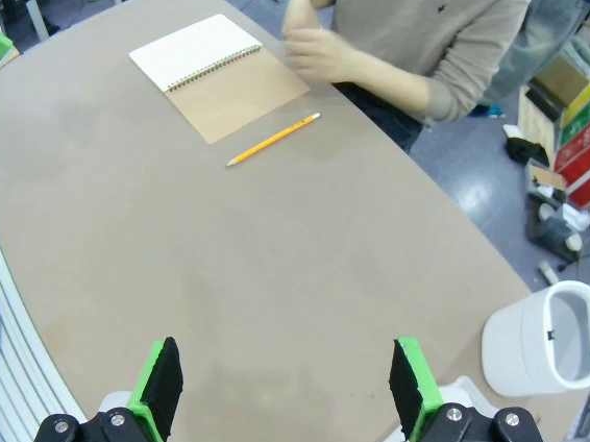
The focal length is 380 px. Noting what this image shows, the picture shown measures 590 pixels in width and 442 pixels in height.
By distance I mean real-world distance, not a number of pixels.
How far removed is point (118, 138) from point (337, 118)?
1.157 feet

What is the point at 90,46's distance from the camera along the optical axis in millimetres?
630

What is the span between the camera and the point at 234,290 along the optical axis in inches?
18.18

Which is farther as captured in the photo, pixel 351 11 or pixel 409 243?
pixel 351 11

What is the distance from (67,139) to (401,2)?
60.5cm

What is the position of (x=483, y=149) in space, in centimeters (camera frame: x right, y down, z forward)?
(103.2, -40.3, 189.5)

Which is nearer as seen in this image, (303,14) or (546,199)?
(303,14)

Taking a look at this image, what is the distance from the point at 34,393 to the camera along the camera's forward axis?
1.554ft

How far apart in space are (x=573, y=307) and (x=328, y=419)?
0.366 metres

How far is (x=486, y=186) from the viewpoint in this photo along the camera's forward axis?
1.788 metres

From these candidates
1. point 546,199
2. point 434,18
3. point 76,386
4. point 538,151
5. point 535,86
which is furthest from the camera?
point 535,86

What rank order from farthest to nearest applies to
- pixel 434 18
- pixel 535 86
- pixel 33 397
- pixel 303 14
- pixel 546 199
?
pixel 535 86 > pixel 546 199 > pixel 303 14 > pixel 434 18 > pixel 33 397

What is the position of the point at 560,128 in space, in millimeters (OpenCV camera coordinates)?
(1850, -671, 2148)

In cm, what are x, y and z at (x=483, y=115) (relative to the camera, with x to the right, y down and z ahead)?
(111.7, -64.2, 201.8)

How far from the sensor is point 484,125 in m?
1.987

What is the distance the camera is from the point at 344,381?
43.0 cm

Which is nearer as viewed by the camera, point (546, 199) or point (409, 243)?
point (409, 243)

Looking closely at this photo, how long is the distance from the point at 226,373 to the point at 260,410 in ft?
0.191

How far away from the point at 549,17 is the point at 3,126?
6.563ft

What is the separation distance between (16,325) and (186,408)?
0.383 metres

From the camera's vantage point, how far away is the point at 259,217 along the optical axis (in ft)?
1.678

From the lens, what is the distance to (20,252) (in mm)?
437

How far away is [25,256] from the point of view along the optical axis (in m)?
0.436
